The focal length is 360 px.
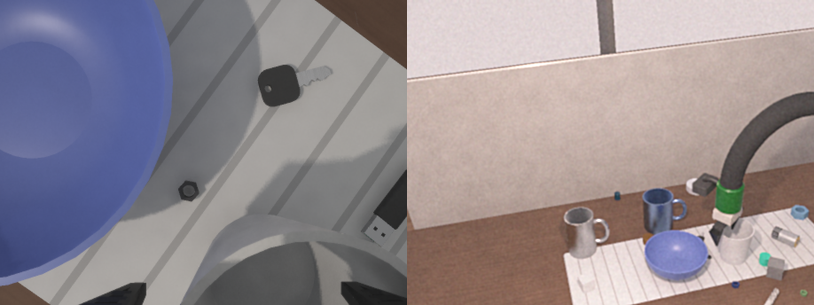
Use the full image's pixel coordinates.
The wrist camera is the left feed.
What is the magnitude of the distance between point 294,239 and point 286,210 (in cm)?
9.2

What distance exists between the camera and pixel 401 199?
182mm

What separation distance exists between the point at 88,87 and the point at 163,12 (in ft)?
0.18

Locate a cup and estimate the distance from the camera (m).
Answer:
(286, 283), 0.187 m

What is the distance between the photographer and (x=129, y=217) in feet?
0.62

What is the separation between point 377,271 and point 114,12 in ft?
0.50

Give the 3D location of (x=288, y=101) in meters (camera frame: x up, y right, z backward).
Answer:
(0.027, 0.044, -0.185)

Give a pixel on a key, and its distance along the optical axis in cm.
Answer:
(286, 83), 18.4 cm

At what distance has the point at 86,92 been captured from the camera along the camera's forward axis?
0.18 metres

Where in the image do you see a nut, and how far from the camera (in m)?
(185, 197), 0.184 m

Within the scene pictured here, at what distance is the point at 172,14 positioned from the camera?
0.613 feet

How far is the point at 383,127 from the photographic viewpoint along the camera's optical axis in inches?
7.42

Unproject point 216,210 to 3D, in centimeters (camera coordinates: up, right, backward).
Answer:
(-3.1, 0.7, -19.0)

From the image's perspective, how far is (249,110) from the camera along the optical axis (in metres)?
0.19

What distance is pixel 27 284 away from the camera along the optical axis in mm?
191

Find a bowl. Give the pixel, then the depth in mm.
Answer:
[41,97], 184 mm

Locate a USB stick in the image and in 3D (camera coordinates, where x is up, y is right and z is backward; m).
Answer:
(397, 204), at (-0.027, 0.101, -0.182)

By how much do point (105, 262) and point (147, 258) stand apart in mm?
22

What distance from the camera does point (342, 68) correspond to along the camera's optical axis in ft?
0.61
